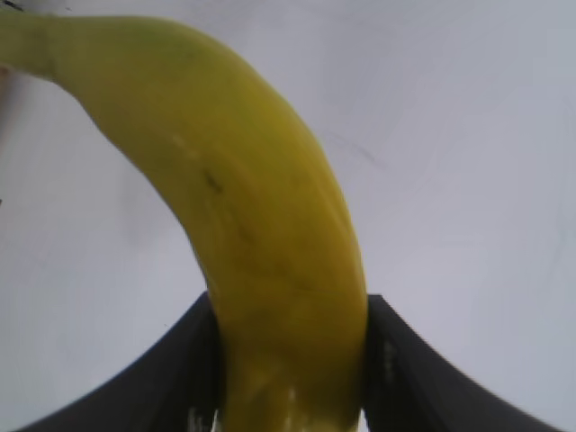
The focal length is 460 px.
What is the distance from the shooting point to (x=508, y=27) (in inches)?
14.41

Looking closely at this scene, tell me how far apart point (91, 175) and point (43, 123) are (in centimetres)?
4.4

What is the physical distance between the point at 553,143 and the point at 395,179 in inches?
5.34

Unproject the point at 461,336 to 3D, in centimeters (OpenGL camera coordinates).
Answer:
(13.0, -10.0, -35.6)

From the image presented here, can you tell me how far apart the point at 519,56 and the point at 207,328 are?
1.194ft

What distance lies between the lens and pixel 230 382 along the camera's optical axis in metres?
0.10

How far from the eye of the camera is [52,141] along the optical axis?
30.6 cm

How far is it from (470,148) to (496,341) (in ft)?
0.49

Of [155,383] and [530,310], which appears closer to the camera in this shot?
[155,383]

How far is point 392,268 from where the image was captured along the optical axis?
34.6 centimetres

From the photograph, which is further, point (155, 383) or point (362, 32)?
point (362, 32)

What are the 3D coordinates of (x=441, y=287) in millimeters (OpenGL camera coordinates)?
(115, -62, -353)

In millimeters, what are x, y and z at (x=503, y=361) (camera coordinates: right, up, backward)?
(165, -121, -362)

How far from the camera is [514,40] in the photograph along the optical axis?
1.202 ft

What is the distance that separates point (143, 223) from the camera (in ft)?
1.03

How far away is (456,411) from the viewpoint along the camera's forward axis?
70 millimetres

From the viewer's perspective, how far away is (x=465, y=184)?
0.36 m

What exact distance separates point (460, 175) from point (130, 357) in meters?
0.27

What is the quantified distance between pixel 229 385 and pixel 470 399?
0.158 feet

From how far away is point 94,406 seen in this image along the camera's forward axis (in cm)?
6.9

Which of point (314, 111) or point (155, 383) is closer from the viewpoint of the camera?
point (155, 383)
